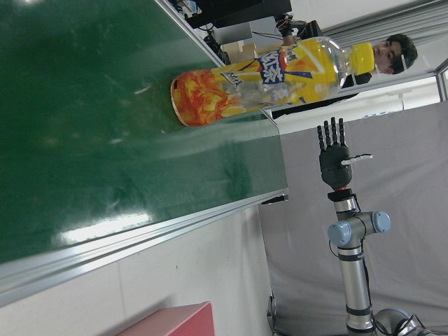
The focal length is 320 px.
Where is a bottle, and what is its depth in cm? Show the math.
Position in the image: (304, 73)
Endpoints: (174, 108), (372, 53)
Span in pixels = sqrt((372 - 174)^2 + (108 - 53)^2) = 205 px
Physical span ≈ 21.7 cm
Distance = focal length * physical span / span in pixels = 320 * 21.7 / 205 = 33.9 cm
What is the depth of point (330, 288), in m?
1.537
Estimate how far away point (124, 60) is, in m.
0.278
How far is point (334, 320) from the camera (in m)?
1.521
